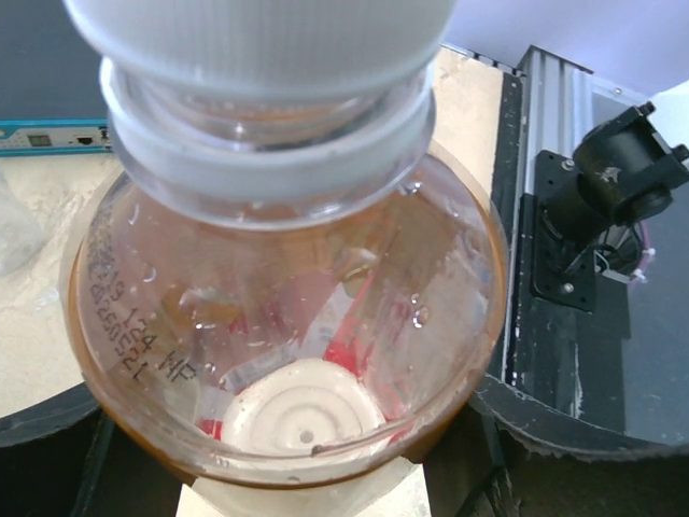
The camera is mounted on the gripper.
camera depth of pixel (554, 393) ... 16.8 in
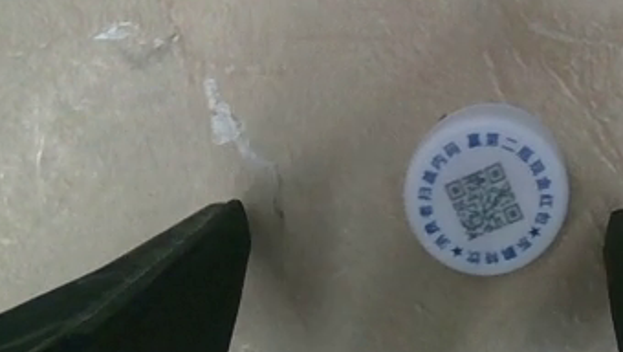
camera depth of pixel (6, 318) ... 4.0 in
